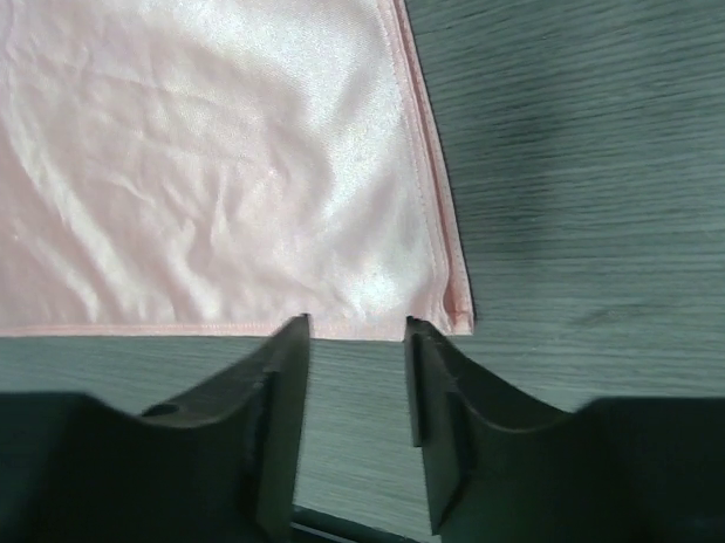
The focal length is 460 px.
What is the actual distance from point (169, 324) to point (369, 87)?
197 mm

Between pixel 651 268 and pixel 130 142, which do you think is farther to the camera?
pixel 130 142

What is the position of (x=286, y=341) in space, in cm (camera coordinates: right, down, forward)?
(-2.0, 1.8, 11.9)

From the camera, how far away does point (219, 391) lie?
0.278 feet

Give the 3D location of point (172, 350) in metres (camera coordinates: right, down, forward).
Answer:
(-0.122, 0.051, 0.295)

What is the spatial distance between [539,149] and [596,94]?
0.023 meters

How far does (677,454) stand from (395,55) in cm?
15.8

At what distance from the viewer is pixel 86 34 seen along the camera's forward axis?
0.735 feet

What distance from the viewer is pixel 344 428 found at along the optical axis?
248mm

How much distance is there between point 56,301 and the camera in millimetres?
339

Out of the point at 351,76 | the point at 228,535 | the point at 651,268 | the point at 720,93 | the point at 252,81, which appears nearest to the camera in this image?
the point at 228,535

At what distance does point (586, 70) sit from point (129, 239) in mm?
249

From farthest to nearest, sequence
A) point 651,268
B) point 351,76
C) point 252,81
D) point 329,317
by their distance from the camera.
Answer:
1. point 329,317
2. point 252,81
3. point 351,76
4. point 651,268

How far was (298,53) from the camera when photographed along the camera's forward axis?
6.98 inches

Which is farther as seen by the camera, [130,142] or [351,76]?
[130,142]

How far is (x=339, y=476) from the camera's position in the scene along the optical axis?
10.51 inches

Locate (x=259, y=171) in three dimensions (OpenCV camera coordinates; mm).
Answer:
(-47, -45, 208)

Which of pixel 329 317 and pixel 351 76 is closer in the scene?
pixel 351 76

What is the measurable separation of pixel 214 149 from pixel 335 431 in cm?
16.0

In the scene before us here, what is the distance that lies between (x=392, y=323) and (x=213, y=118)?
123 millimetres

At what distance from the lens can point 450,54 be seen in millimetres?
153

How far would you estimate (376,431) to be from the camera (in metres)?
0.238

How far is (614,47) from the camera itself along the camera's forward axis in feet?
0.432
